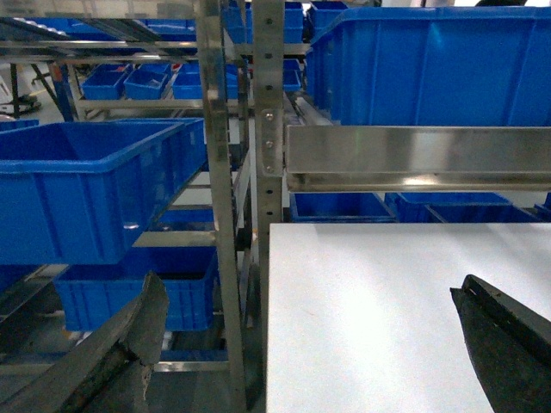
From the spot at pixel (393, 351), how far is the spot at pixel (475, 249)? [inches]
About 11 inches

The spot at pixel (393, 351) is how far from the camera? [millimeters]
About 384 millimeters

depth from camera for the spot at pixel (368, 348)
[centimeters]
About 39 centimeters

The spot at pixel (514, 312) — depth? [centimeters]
About 8 centimeters

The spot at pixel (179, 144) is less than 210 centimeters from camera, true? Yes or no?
Yes

